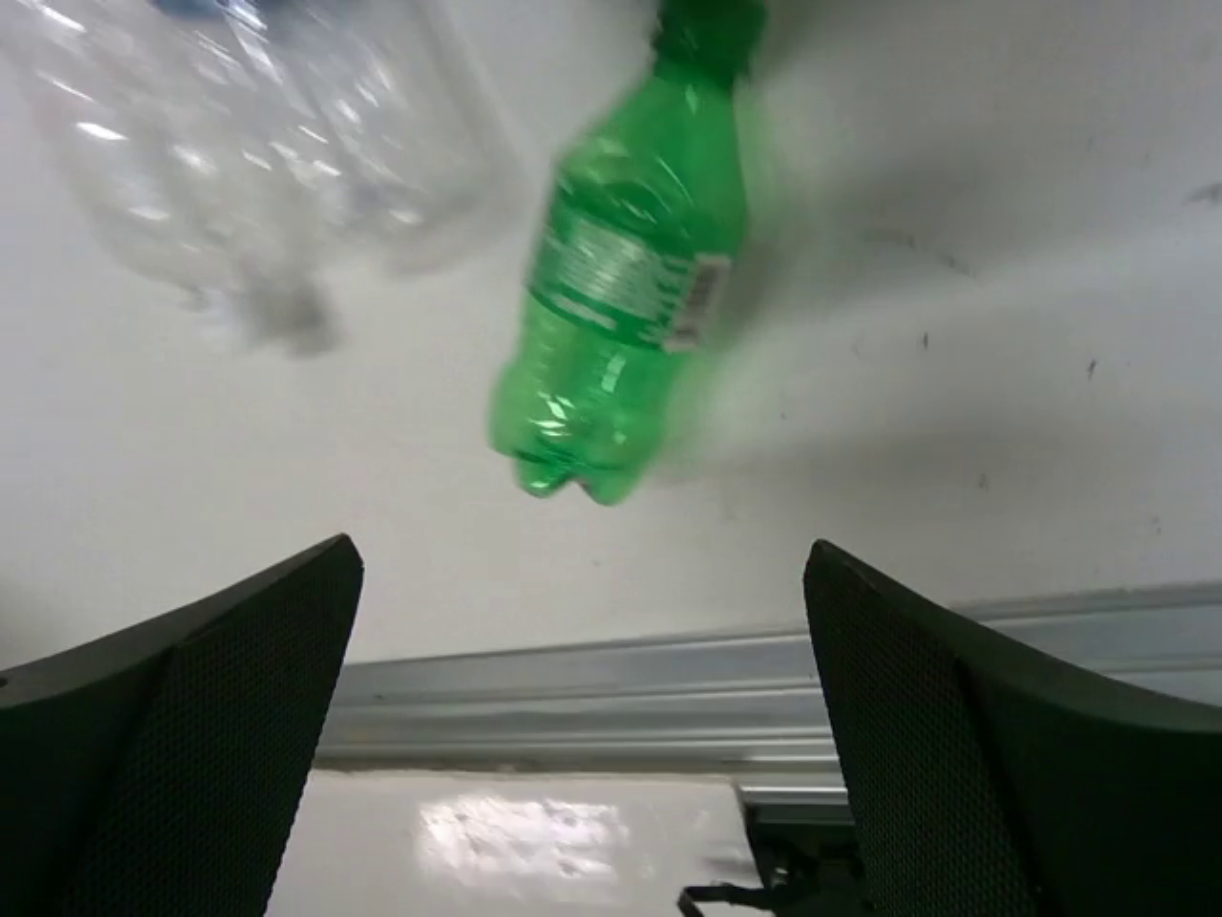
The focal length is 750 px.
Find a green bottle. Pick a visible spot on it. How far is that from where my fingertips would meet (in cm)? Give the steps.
Where the fingertips would meet: at (579, 553), depth ≈ 14.9 cm
Green bottle: at (615, 287), depth ≈ 21.3 cm
Ahead = object depth - fingertip depth = 21.3 - 14.9 = 6.4 cm
Right of the fingertips ≈ 0.7 cm
Down from the fingertips ≈ -6.8 cm
Total distance = √(ahead² + right² + down²) = √(6.4² + 0.7² + (-6.8)²) = 9.4 cm
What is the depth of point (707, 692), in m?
0.339
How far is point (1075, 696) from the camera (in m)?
0.075
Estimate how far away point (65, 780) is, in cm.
7.1
